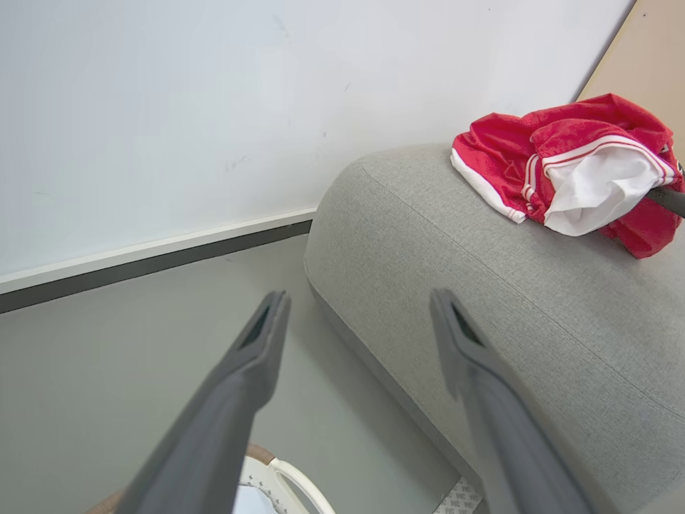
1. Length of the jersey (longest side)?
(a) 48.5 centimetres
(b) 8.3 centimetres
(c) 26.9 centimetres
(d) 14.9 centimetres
(c)
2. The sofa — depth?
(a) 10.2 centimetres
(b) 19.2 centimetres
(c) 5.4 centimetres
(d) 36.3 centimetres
(d)
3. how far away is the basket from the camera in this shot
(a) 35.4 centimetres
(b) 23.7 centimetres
(a)
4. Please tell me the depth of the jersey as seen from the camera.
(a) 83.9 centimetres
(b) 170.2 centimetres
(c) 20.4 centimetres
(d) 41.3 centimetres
(d)
